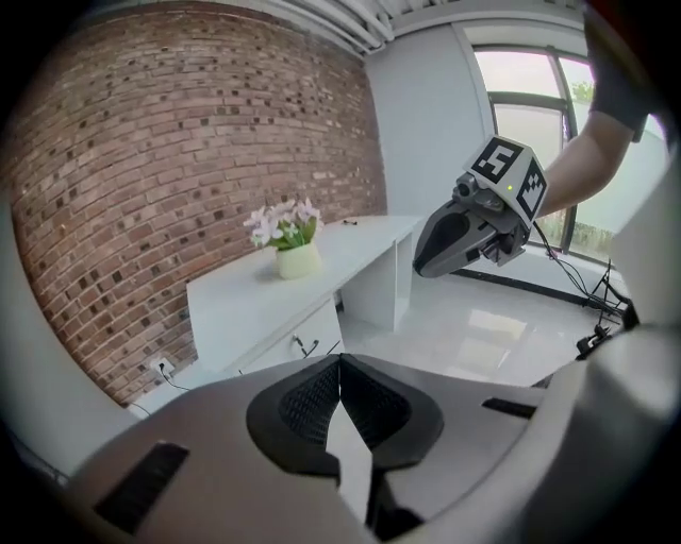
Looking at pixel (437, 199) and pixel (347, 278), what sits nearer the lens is pixel (347, 278).
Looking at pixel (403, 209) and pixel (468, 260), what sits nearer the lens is pixel (468, 260).
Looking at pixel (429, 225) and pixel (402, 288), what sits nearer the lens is pixel (429, 225).
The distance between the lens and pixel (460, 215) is 18 centimeters.
